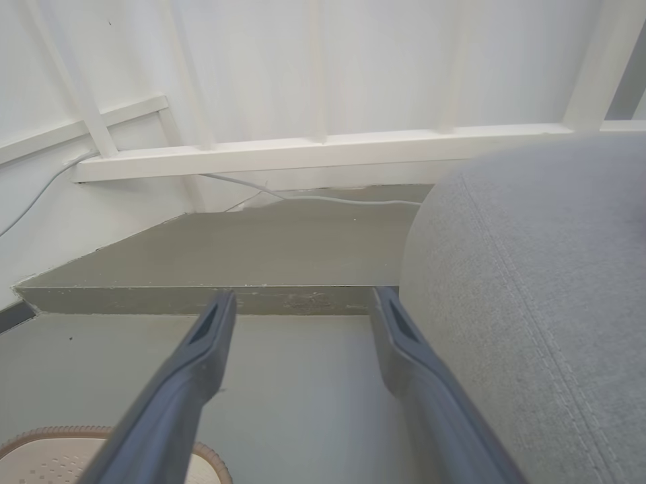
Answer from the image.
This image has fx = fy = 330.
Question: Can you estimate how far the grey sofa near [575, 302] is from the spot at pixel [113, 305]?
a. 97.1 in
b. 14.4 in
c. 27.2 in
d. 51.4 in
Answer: c.

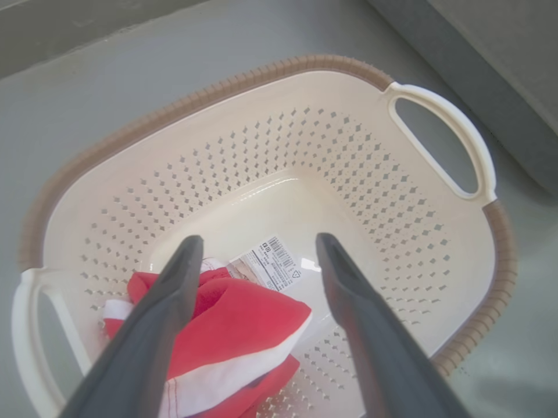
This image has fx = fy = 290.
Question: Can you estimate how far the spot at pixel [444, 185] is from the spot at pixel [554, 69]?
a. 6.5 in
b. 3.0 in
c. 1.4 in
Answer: a.

